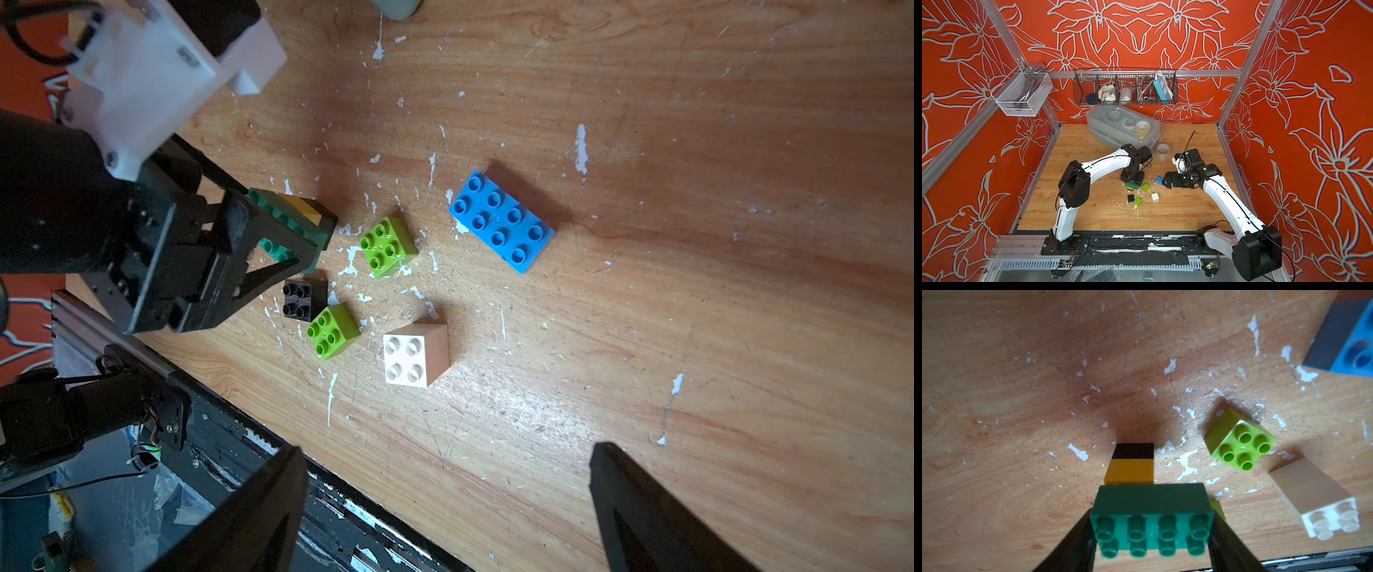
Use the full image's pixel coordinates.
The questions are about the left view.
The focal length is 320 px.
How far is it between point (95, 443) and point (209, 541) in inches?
27.65

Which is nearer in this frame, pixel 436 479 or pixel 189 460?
pixel 436 479

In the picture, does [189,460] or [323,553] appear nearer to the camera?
[323,553]

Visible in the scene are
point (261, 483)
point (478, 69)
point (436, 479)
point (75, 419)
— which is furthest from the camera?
point (75, 419)

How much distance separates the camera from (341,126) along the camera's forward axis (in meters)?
0.27

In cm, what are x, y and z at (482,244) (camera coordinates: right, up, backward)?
(2.5, 2.3, -22.8)

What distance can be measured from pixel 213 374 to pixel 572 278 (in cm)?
39.8

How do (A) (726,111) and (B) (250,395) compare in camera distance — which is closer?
(A) (726,111)

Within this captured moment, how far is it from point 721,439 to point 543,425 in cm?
9.6

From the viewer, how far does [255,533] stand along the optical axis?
7.4cm

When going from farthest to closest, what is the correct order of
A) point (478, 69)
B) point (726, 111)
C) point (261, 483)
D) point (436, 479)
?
point (436, 479)
point (478, 69)
point (726, 111)
point (261, 483)

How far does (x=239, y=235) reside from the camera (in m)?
0.17

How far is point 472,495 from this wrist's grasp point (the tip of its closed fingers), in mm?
180

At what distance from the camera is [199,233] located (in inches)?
6.18

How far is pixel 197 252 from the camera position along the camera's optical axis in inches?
6.36

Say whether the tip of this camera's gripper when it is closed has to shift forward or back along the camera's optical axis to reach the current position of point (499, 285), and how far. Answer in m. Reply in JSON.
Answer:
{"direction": "forward", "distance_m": 0.130}

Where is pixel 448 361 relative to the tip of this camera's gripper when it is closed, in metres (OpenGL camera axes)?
(0.000, -0.006, -0.145)

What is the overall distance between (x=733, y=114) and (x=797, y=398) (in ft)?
0.46

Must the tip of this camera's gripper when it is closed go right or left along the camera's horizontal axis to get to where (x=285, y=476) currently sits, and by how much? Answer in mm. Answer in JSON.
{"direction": "left", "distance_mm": 44}

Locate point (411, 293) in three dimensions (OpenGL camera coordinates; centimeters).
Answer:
(-2.8, -1.0, -25.4)

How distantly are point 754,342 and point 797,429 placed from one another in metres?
0.04

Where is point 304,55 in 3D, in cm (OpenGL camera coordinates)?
(-12.6, 18.5, -28.4)

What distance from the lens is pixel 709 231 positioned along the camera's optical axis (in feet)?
0.57

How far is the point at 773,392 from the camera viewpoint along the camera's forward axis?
0.17 meters

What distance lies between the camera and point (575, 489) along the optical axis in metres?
0.21

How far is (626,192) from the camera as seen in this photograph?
189 millimetres

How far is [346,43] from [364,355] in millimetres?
243
